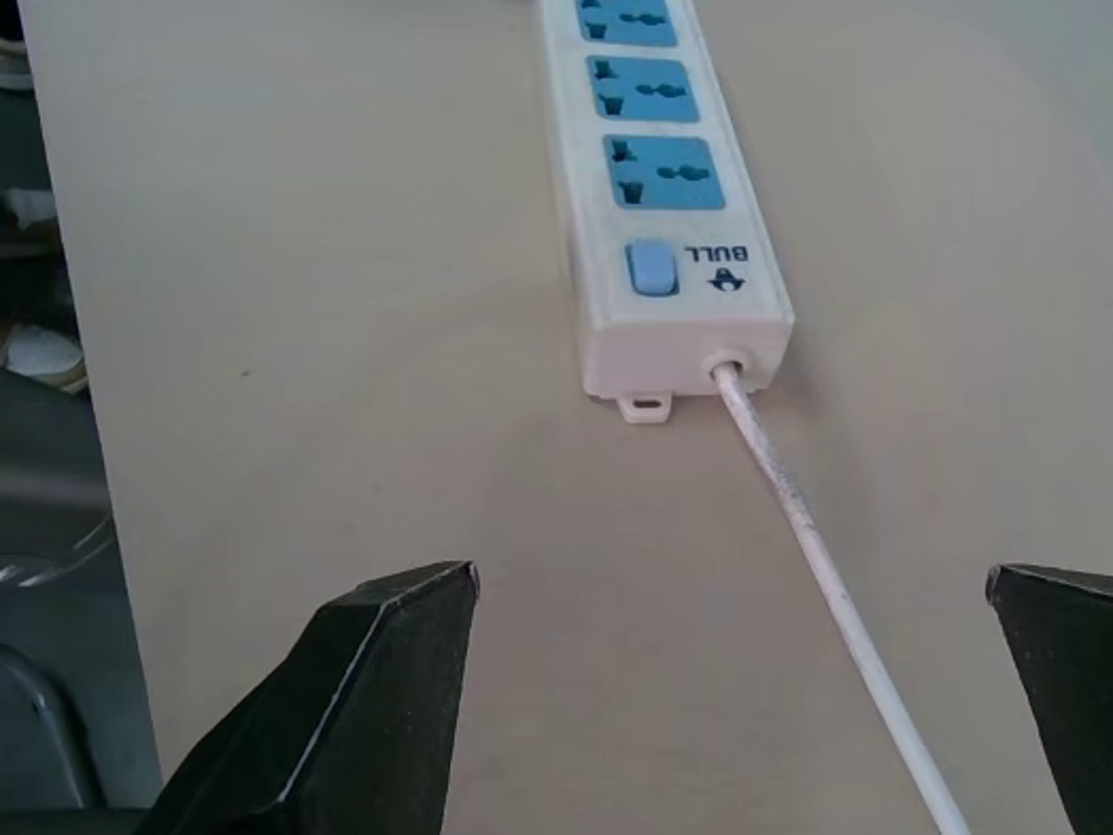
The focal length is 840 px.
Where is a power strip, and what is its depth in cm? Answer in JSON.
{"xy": [682, 294], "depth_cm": 22.3}
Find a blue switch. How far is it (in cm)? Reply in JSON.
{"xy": [648, 253], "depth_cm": 22.4}
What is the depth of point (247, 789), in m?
0.059
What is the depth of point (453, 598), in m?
0.096
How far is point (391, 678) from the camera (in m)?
0.075
